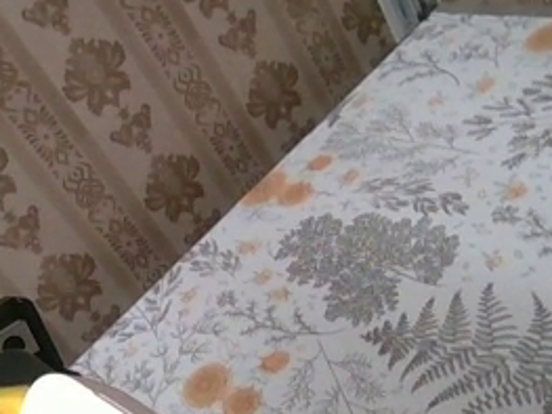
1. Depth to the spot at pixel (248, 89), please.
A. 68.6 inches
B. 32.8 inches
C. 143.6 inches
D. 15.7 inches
B.
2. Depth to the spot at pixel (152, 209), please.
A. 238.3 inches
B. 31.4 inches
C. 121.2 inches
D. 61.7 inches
B.
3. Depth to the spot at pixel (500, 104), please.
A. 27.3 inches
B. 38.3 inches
A.
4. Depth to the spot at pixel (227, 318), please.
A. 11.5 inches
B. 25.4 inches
B.
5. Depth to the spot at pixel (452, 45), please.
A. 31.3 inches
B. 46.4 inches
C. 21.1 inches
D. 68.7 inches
A.
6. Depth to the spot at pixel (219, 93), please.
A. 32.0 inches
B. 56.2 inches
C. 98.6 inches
A.
